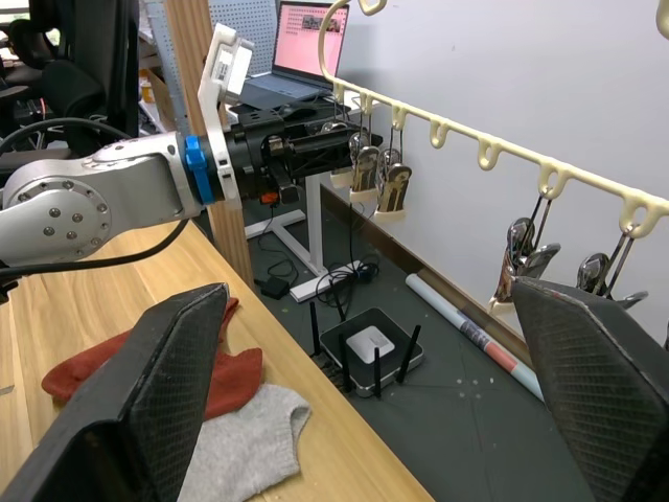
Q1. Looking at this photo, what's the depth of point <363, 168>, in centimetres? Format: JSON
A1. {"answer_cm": 30.4}

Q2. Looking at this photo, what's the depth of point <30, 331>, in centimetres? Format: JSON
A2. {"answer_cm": 46.5}

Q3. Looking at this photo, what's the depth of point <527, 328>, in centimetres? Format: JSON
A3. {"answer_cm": 9.9}

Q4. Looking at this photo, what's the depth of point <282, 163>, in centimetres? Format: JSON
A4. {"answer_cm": 29.9}

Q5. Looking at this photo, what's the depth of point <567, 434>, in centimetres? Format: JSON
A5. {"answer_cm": 8.1}

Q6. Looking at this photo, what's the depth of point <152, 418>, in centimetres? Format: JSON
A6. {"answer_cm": 6.3}

